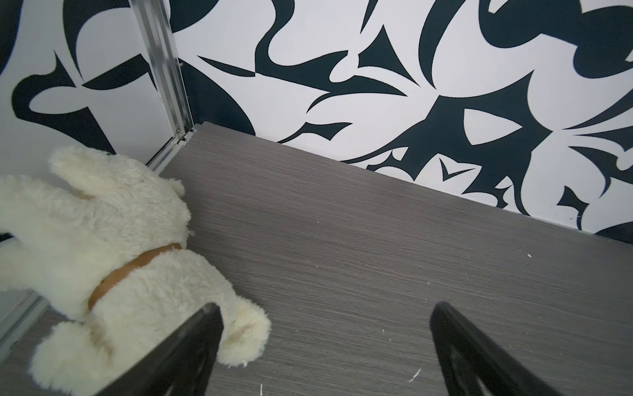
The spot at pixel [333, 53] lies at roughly 37cm from the camera.
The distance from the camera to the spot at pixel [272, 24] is 36cm.
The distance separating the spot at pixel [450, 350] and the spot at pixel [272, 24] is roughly 43cm.
